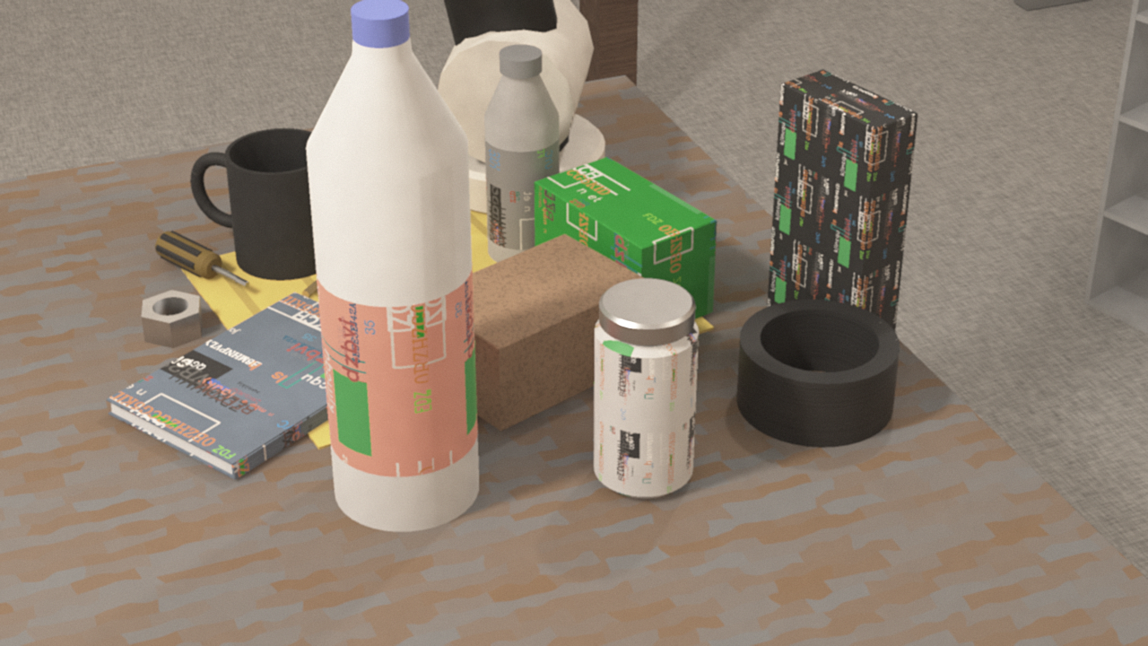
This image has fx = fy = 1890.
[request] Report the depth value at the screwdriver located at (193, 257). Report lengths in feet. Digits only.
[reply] 4.5
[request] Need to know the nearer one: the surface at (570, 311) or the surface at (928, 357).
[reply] surface at (570, 311)
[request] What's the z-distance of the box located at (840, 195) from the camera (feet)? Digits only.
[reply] 4.0
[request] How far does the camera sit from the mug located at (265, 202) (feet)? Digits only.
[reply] 4.4
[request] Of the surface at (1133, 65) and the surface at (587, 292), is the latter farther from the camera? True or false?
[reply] False
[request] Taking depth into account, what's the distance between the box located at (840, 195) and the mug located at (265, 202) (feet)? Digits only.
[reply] 1.3
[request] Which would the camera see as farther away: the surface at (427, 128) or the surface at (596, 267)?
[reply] surface at (596, 267)
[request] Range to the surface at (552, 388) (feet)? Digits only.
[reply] 4.0
